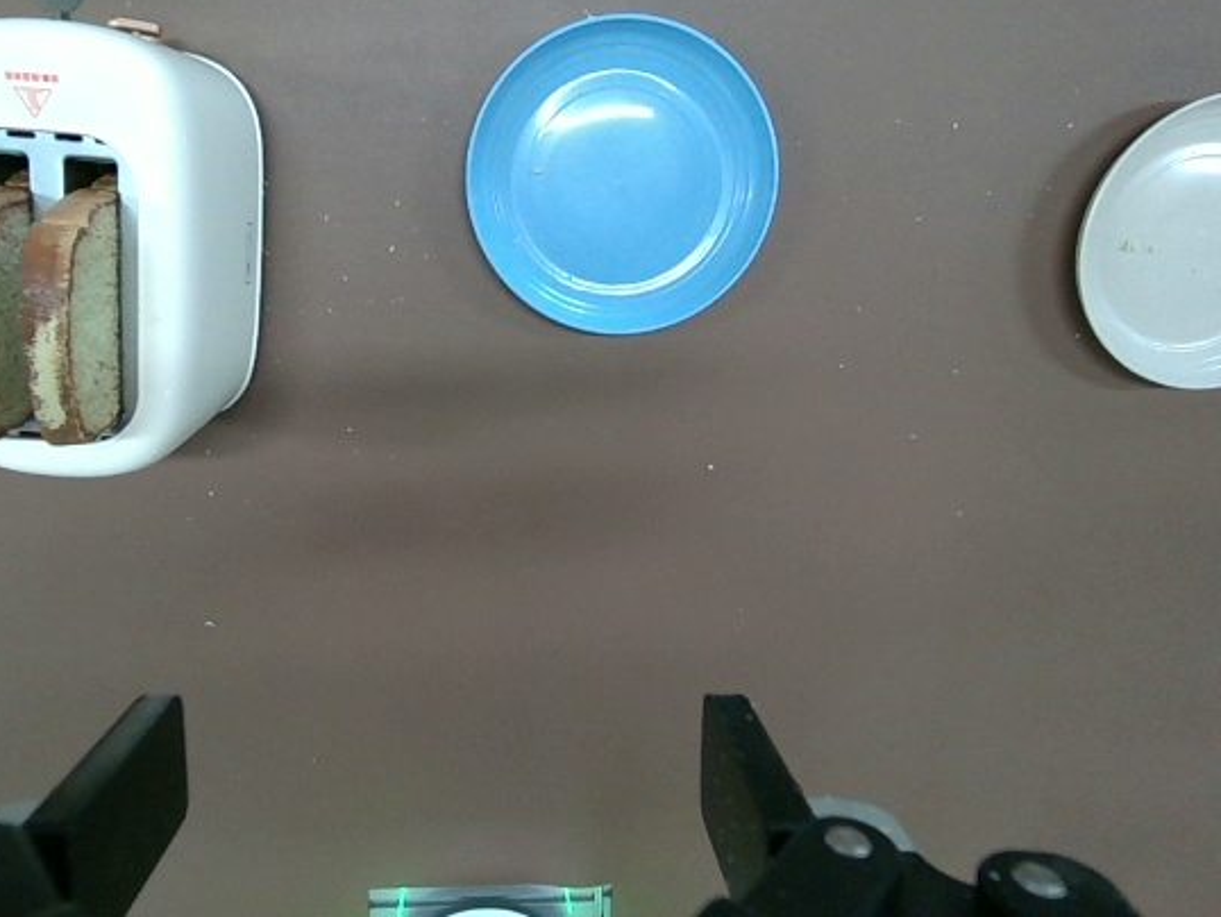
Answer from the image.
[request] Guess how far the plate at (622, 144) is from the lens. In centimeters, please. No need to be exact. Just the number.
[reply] 57
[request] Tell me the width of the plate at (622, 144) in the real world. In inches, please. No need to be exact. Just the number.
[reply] 8
